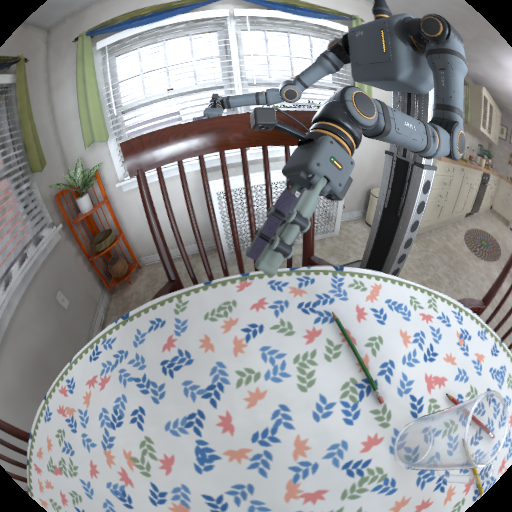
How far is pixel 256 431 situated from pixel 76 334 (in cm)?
138.6

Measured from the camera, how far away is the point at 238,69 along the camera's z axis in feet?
2.967

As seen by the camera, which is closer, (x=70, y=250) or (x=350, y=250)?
(x=70, y=250)

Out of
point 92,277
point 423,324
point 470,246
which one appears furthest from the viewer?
point 470,246

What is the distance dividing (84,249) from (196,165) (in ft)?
3.502

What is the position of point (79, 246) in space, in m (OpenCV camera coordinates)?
(-1.307, -0.070, 1.064)

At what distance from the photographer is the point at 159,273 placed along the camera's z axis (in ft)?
5.143

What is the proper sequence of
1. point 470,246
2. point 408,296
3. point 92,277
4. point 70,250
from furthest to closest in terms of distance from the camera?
point 470,246
point 92,277
point 70,250
point 408,296

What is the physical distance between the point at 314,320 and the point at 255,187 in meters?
1.250

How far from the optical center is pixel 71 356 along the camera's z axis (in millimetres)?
731

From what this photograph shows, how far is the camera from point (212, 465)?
0.144 metres

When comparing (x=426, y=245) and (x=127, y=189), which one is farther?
(x=426, y=245)

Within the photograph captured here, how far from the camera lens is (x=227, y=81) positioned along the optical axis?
3.256 ft

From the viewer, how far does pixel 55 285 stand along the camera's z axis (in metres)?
0.774

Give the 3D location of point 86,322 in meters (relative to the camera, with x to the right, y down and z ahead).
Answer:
(-1.207, 0.474, 0.997)

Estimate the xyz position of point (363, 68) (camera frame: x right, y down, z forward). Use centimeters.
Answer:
(32.7, -57.1, 34.6)

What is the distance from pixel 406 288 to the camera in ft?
1.070

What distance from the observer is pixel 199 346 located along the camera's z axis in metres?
0.288

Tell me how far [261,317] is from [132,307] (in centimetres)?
139.3

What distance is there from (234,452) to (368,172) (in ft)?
7.164

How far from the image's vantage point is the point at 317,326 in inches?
11.76

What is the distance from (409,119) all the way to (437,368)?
0.409 meters

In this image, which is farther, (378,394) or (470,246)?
(470,246)
